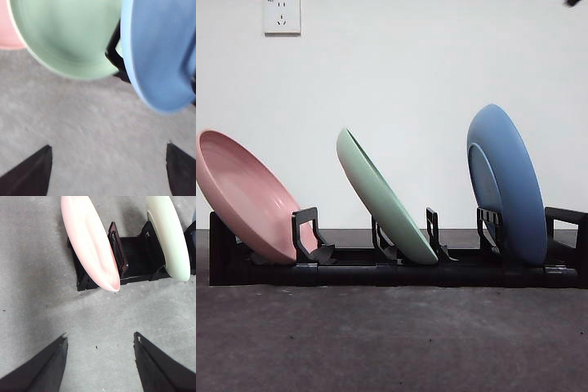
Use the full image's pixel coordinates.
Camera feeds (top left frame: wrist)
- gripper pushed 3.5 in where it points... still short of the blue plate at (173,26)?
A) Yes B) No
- A
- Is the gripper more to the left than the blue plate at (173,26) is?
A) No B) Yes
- B
